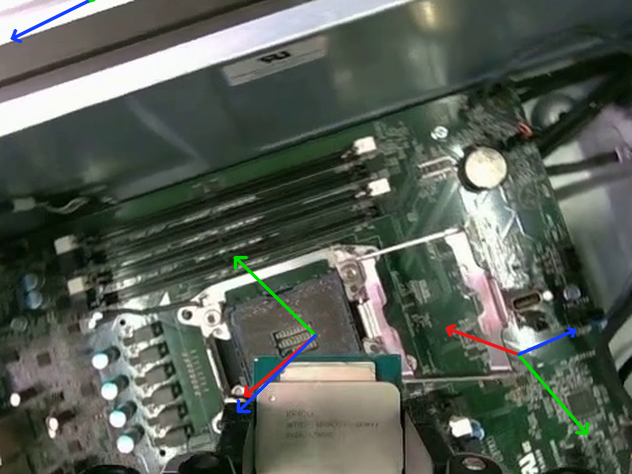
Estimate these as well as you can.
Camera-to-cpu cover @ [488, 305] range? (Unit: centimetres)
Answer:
25.3 cm
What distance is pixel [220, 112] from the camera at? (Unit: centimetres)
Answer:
17.1 cm
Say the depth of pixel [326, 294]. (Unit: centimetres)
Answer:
24.9 cm
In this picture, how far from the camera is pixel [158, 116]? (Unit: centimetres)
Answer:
15.2 cm
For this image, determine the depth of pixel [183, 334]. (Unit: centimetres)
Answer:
25.2 cm
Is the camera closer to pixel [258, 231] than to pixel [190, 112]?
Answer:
No
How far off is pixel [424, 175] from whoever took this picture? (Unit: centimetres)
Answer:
25.7 cm
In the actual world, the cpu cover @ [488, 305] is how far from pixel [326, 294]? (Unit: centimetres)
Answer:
7.8 cm
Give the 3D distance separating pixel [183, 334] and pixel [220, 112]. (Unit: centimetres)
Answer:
12.5 cm
